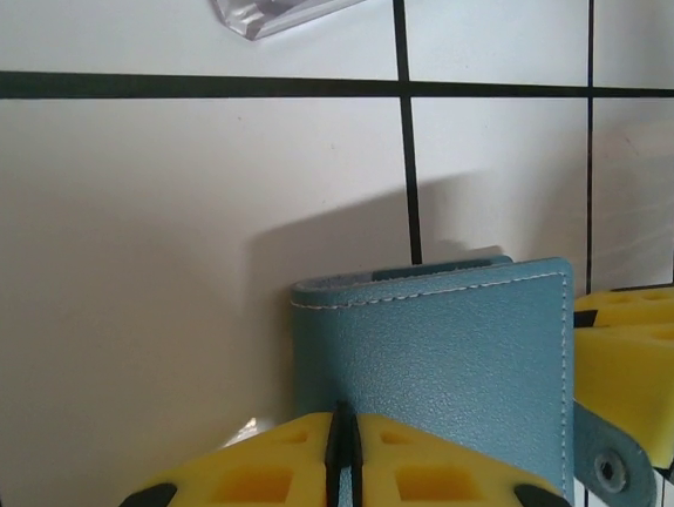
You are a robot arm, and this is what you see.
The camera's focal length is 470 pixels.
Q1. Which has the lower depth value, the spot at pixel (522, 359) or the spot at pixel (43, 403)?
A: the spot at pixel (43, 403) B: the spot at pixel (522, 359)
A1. A

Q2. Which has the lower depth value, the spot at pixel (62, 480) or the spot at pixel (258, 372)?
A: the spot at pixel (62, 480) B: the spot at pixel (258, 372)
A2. A

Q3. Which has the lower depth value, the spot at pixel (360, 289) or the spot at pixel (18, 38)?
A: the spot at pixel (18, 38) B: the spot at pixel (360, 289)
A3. A

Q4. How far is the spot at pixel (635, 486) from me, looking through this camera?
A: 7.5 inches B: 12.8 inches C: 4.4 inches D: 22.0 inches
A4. C

